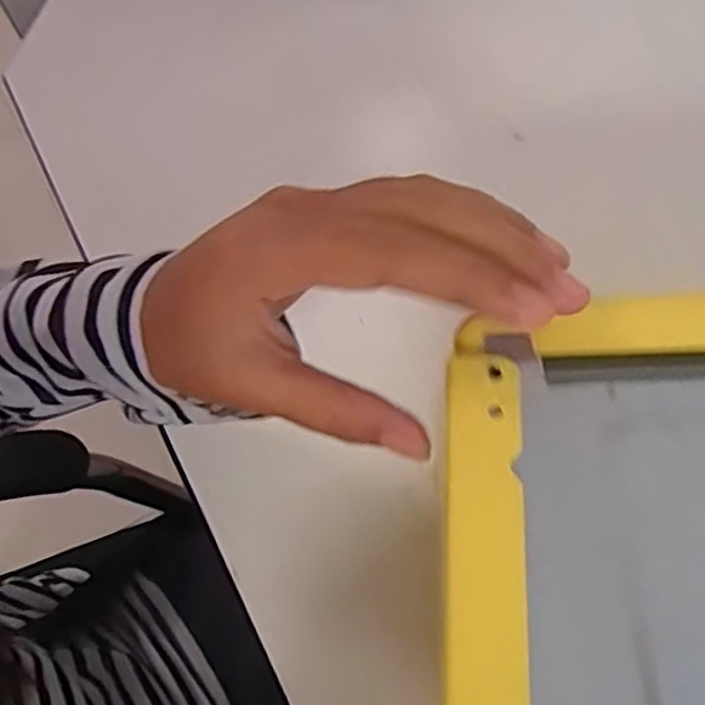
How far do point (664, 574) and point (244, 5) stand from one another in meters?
0.465

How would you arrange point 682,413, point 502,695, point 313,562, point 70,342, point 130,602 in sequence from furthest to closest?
point 130,602
point 313,562
point 70,342
point 682,413
point 502,695

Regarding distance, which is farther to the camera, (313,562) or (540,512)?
(313,562)

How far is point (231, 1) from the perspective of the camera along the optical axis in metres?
0.503

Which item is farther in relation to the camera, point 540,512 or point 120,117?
point 120,117

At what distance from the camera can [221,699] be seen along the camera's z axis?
48.8 centimetres

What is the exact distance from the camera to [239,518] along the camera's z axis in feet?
1.072

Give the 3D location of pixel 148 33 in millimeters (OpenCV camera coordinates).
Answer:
(-142, -221, 521)

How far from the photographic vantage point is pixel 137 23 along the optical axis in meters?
0.515

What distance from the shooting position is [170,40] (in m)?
0.525

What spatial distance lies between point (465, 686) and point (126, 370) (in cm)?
14.0

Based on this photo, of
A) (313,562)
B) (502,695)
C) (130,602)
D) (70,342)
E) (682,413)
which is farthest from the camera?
(130,602)

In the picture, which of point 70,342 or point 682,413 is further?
point 70,342

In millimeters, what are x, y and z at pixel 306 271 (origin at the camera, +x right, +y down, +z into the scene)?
(-11, -19, 178)

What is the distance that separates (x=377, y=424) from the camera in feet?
0.639

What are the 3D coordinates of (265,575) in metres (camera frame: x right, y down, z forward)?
(-0.039, 0.099, 0.324)

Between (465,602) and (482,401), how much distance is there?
4.9 cm

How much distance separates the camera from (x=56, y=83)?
1.776 ft

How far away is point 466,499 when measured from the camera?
17.6 centimetres

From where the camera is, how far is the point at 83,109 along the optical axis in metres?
0.559

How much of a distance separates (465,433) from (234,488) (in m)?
0.168

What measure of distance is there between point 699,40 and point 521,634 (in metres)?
0.485

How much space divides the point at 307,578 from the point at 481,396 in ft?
0.559
